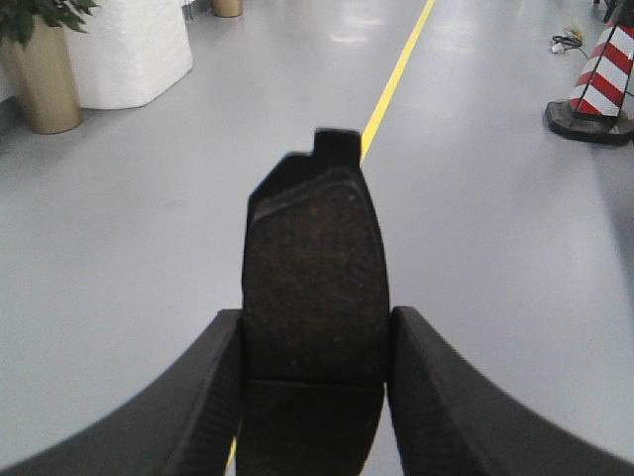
Seen from the camera, of point [378, 458] and point [312, 410] the further one is point [378, 458].
The direct distance between point [289, 257] and point [577, 259] works out to 182 cm.
Point [154, 202] has a depth from the camera of 190 cm.
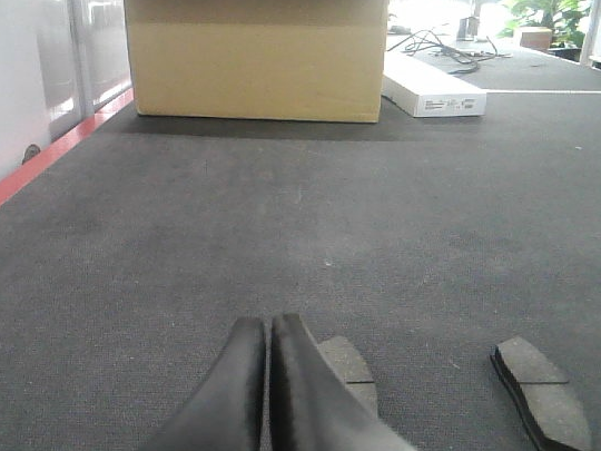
Seen from the camera, of point [413, 394] and point [67, 177] the further one is point [67, 177].
The direct distance between point [433, 266] and point [67, 177] works out to 48 cm.
Point [257, 172] has a depth from the camera of 75 cm.
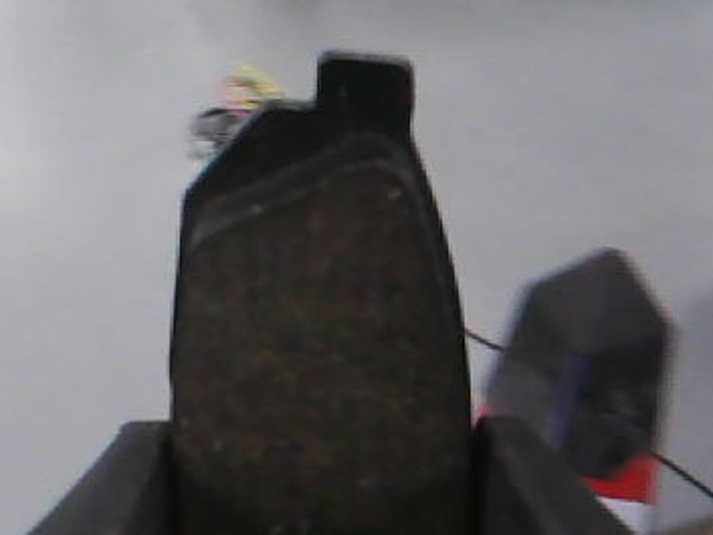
Seen from the camera, of point [15, 523] and point [588, 221] the further one is point [588, 221].
The direct distance between point [19, 132] and point [588, 221] works out to 119 cm.
Point [695, 79] has a depth from the camera of 240 cm.
